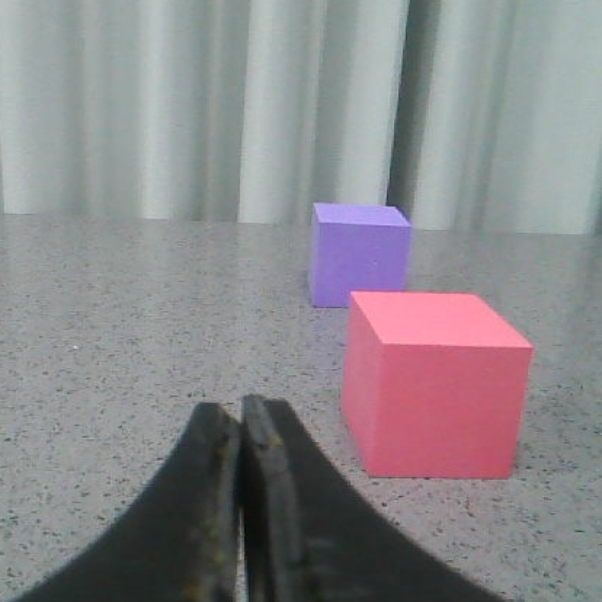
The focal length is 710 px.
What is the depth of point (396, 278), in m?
0.48
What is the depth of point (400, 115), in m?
0.71
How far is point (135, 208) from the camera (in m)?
0.72
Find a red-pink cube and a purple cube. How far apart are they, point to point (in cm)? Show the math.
Red-pink cube: pixel (435, 365), depth ≈ 28.3 cm
Purple cube: pixel (361, 242), depth ≈ 47.3 cm
Gap across the image ≈ 6.1 cm
Depth gap = 47.3 - 28.3 = 19.0 cm
Straight-line distance = √(gap across the image² + depth gap²) = √(6.1² + 19.0²) = 20.0 cm
